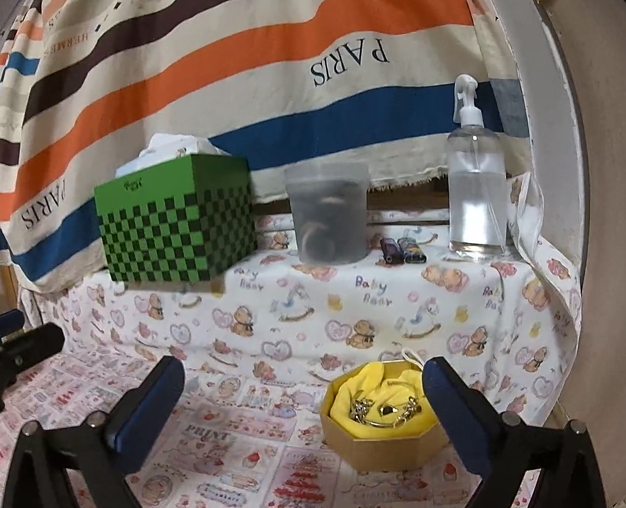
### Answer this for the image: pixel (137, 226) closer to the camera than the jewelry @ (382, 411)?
No.

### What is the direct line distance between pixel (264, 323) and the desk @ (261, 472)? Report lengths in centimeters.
Approximately 15.9 centimetres.

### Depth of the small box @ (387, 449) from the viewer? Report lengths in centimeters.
Approximately 16.6 centimetres.

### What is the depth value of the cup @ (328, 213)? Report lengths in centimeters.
Approximately 28.0 centimetres.

